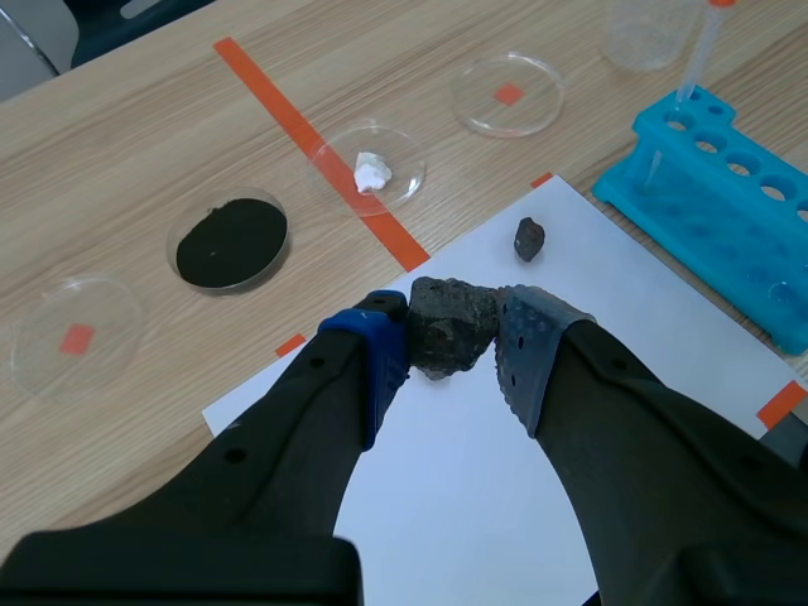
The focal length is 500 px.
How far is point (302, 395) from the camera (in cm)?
9.0
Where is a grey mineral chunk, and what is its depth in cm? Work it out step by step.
Location: (452, 322)
Edges: (452, 279), (452, 373)
Size in the image = 373 - 279 = 94 px
Real size ~ 2.5 cm
Depth = focal length * real size / size in the image = 500 * 2.5 / 94 = 13.3 cm
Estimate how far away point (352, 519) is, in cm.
26.7
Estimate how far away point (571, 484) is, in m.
0.111
